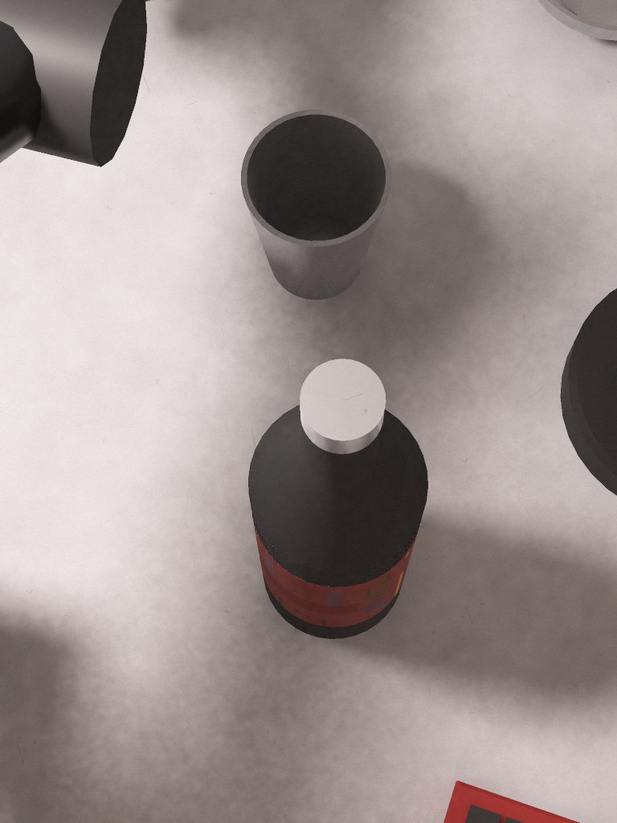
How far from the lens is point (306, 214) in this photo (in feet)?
2.842

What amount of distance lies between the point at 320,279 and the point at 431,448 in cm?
11.2

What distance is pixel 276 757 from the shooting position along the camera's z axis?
782mm

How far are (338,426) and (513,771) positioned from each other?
330mm

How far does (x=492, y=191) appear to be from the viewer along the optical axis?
0.877 meters

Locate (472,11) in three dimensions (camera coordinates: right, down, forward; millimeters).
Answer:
(100, -242, 912)

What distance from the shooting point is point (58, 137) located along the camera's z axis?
563mm

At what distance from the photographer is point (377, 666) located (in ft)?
2.611

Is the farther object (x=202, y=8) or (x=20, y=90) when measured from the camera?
(x=202, y=8)

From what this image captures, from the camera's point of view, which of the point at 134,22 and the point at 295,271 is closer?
the point at 134,22

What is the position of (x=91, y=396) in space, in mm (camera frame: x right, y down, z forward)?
(-121, -8, 841)

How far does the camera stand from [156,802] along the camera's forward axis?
776 mm

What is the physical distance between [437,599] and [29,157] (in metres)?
0.351

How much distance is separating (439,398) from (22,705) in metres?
0.280

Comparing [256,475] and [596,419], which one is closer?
[256,475]

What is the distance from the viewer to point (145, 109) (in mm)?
894

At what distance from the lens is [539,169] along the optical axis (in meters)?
0.881

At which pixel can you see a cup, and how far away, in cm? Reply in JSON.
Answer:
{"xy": [316, 198], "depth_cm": 85.2}
